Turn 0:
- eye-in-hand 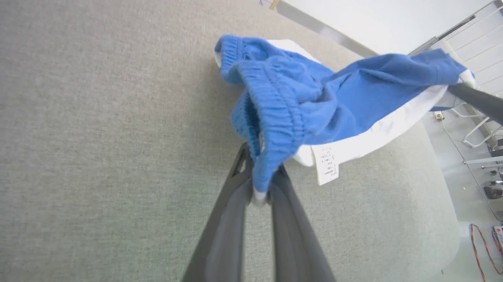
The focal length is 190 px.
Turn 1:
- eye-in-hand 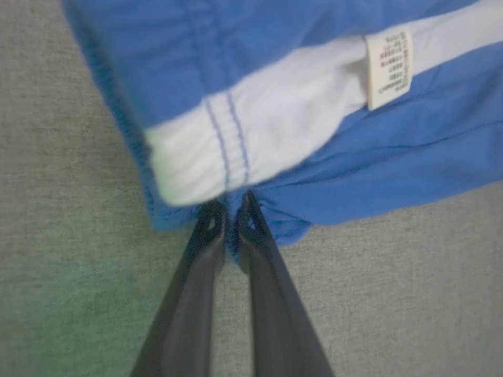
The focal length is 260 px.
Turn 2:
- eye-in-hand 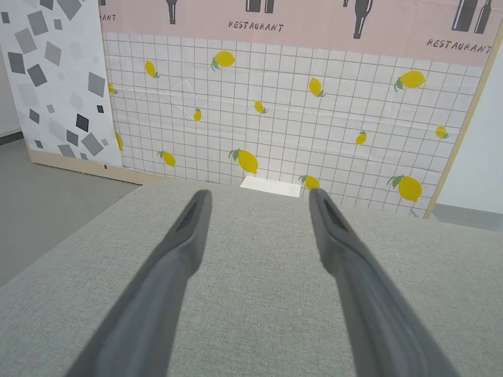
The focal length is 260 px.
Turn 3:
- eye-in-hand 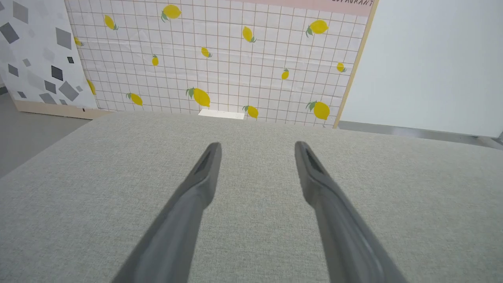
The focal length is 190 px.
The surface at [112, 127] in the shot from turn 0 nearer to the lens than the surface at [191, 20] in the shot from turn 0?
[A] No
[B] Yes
[B] Yes
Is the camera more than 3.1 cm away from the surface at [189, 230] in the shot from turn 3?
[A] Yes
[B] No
[A] Yes
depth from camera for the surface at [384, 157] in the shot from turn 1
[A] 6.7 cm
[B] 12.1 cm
[B] 12.1 cm
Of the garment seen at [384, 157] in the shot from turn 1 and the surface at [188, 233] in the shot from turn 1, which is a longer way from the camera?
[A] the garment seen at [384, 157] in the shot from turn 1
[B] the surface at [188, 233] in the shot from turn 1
[A] the garment seen at [384, 157] in the shot from turn 1
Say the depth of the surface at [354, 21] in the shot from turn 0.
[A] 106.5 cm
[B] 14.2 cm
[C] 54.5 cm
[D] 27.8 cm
[A] 106.5 cm
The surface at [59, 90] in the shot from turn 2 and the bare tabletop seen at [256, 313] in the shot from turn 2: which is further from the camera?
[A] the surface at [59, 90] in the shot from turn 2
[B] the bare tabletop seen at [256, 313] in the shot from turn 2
[A] the surface at [59, 90] in the shot from turn 2
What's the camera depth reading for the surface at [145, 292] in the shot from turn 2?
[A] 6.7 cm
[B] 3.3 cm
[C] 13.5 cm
[A] 6.7 cm
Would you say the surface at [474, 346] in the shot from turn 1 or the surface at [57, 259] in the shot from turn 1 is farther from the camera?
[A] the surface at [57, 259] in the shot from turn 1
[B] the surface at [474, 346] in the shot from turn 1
[B] the surface at [474, 346] in the shot from turn 1
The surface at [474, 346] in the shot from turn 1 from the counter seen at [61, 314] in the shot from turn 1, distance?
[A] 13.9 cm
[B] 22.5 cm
[B] 22.5 cm
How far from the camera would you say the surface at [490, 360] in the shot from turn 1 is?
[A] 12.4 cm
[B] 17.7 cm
[B] 17.7 cm
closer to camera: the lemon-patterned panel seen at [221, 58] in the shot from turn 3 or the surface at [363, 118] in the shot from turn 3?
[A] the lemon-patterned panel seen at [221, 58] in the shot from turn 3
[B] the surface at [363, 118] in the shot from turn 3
[A] the lemon-patterned panel seen at [221, 58] in the shot from turn 3
